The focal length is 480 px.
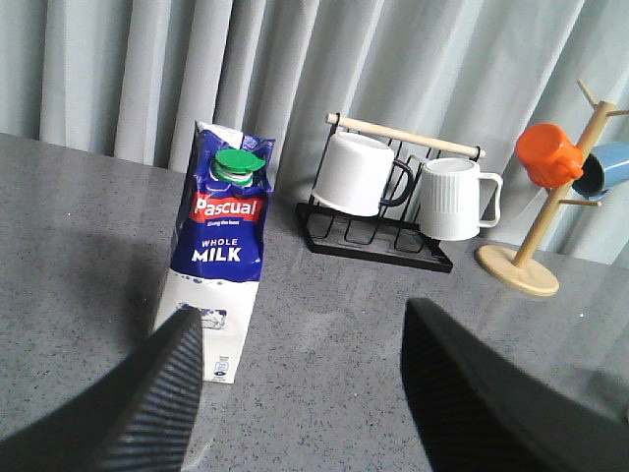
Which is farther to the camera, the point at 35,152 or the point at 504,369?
the point at 35,152

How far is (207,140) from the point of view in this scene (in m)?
0.354

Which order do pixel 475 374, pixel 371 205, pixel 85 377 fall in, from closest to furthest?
pixel 475 374 < pixel 85 377 < pixel 371 205

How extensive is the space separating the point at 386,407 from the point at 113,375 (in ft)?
1.305

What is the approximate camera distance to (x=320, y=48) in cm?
75.8

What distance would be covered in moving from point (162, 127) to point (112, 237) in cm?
27.2

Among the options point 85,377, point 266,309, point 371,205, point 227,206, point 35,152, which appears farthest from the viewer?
point 35,152

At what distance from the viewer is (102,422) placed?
7.0 cm

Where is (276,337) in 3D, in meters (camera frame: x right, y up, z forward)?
(-0.038, -0.124, 0.482)

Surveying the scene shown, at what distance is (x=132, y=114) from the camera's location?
2.421 feet

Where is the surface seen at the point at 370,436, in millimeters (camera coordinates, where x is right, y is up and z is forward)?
(46, -185, 405)

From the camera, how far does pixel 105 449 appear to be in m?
0.064

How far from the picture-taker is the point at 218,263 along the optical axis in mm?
349

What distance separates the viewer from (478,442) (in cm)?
7.7

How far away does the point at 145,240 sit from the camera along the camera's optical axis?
0.573 m

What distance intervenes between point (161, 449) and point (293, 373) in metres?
0.375

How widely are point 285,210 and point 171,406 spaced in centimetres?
67.7

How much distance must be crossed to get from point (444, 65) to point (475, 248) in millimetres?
316

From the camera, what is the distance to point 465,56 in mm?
795

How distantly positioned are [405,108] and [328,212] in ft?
0.696

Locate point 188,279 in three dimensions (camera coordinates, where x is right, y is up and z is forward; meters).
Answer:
(-0.091, -0.047, 0.348)

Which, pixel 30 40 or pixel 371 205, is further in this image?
pixel 30 40

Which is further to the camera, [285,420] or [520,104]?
[520,104]
